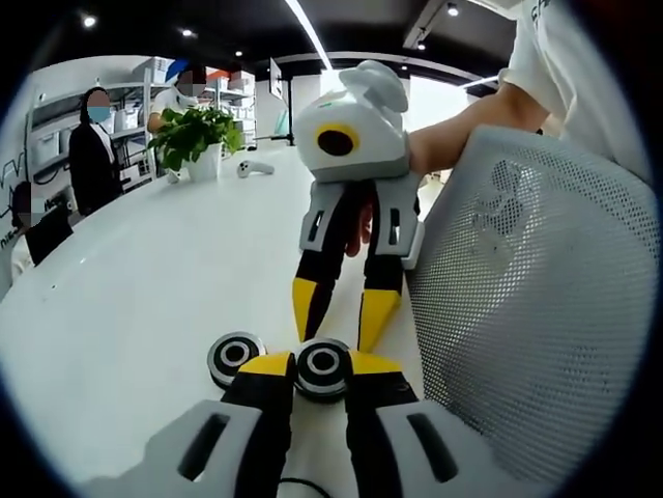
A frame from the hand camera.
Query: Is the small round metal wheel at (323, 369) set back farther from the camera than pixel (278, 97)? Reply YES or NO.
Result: NO.
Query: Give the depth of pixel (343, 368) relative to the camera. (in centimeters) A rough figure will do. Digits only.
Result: 12
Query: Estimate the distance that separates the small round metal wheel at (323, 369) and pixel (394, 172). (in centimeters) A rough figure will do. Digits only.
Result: 14
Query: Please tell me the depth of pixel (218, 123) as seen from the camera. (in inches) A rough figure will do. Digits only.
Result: 24
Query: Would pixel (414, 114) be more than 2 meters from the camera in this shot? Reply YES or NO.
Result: YES.
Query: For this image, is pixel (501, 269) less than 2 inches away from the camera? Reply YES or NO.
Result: NO.
